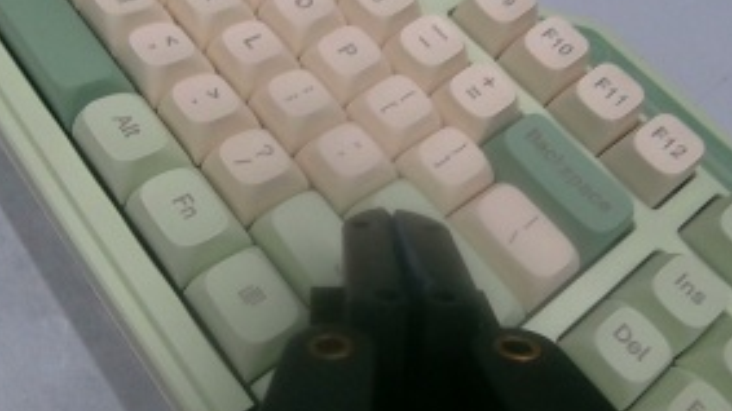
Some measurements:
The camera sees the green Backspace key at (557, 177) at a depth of 129 mm.
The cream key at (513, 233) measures 18 mm across.
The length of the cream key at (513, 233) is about 25 mm.
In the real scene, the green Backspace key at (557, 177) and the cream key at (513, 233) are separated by 19 mm, point to point.
